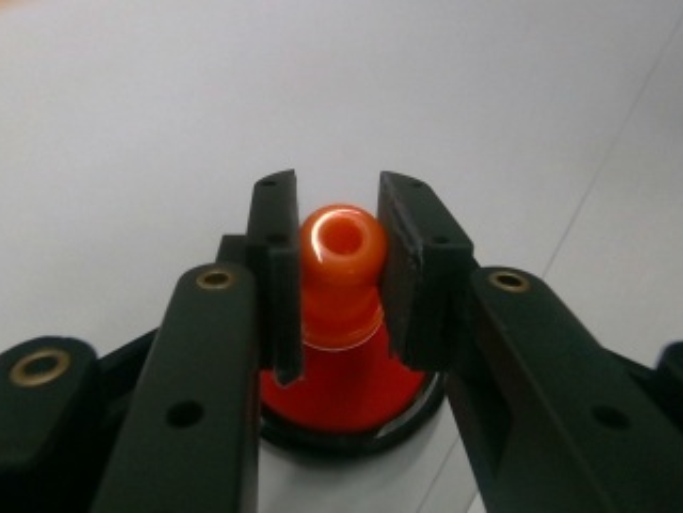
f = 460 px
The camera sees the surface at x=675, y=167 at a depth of 9.0 inches.
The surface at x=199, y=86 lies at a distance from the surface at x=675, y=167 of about 9.0 inches.
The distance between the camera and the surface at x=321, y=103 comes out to 8.8 inches.
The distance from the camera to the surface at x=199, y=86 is 8.7 inches.
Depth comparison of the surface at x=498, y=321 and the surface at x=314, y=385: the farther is the surface at x=314, y=385.
